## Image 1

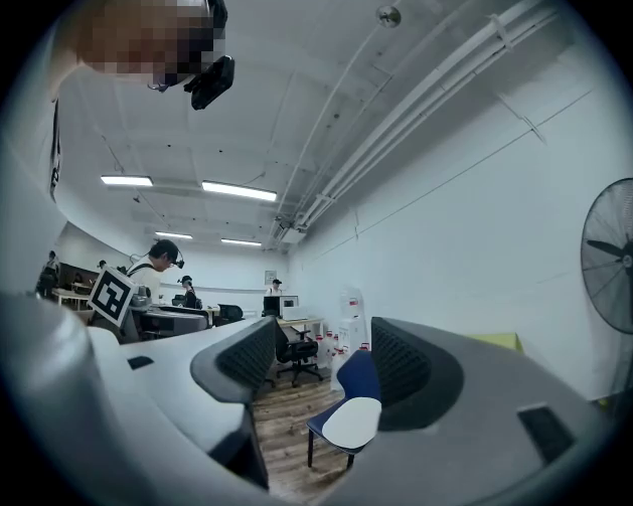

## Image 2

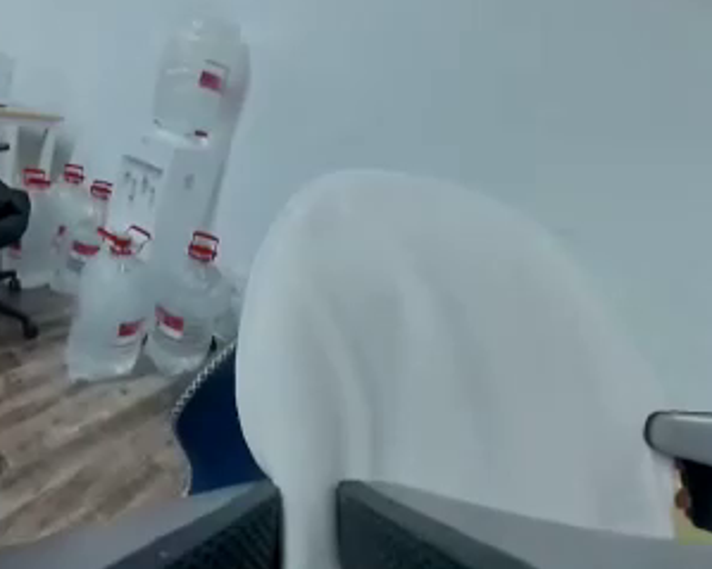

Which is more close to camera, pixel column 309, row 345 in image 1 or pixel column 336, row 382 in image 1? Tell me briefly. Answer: Closer: pixel column 336, row 382 in image 1
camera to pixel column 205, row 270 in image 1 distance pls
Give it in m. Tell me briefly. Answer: That's 5.54m.
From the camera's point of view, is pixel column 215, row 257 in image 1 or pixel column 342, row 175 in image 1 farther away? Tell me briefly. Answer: Pixel column 215, row 257 in image 1 is farther.
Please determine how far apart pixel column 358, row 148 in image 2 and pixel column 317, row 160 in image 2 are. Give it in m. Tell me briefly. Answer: Close to 0.17m.
